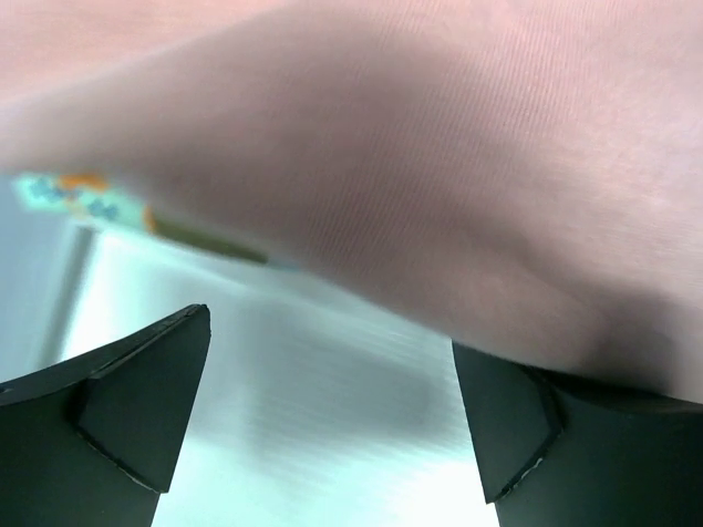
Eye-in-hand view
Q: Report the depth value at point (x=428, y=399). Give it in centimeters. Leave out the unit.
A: 17.4
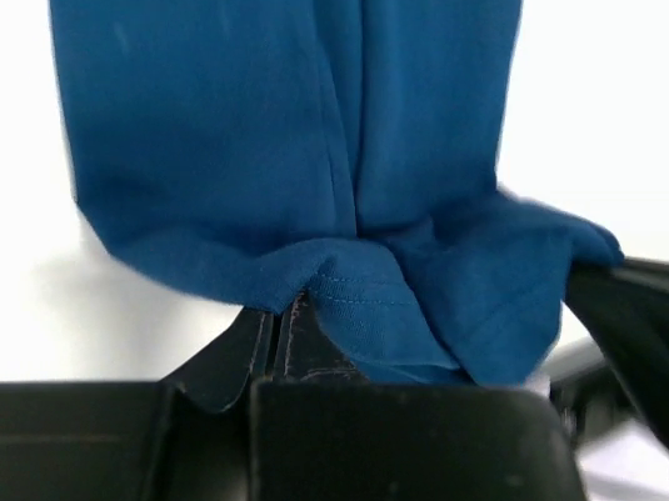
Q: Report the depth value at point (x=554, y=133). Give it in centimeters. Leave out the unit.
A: 29.5
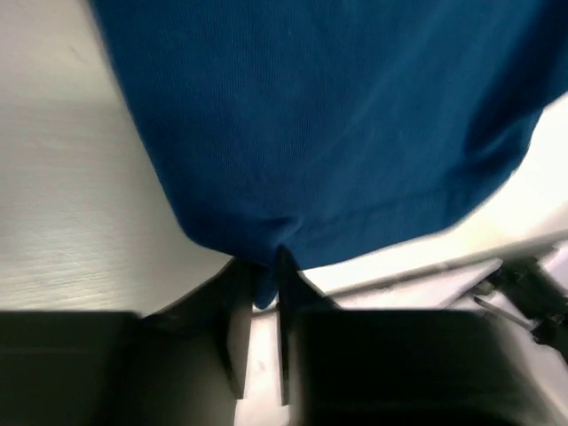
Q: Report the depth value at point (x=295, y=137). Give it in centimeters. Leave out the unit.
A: 11.0
